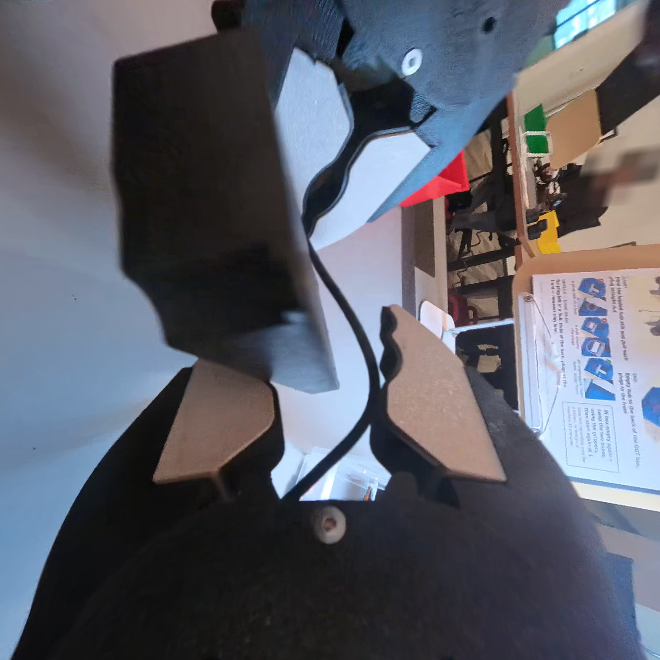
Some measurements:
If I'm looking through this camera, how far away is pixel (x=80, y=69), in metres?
Approx. 0.181 m

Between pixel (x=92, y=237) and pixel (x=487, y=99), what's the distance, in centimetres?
Approx. 22.5 cm

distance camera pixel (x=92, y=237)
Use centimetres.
Approx. 17.8 cm

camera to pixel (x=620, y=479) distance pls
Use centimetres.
Approx. 34.7 cm

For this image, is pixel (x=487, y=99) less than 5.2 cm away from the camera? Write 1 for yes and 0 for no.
0

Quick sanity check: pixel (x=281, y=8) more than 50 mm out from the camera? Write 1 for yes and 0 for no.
1

